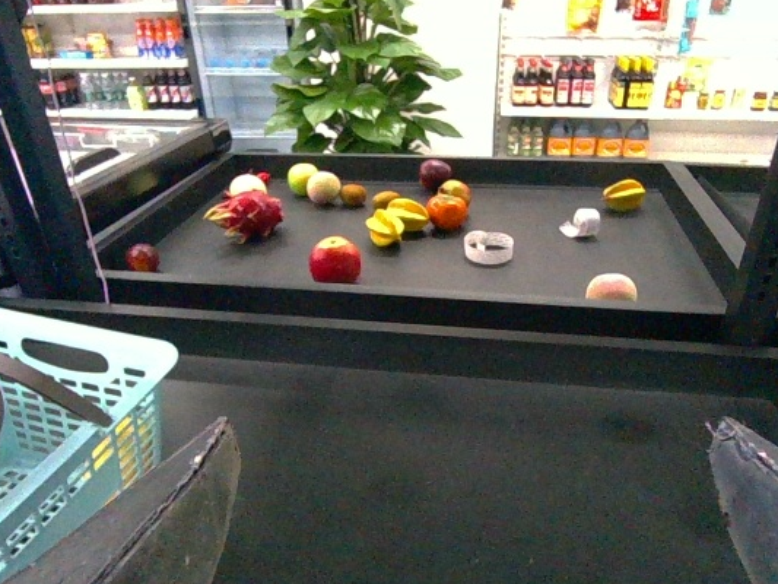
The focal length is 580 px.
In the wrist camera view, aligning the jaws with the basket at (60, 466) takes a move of 10.7 inches left and 9.9 inches down.
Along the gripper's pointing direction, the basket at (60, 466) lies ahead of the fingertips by 9.2 inches.
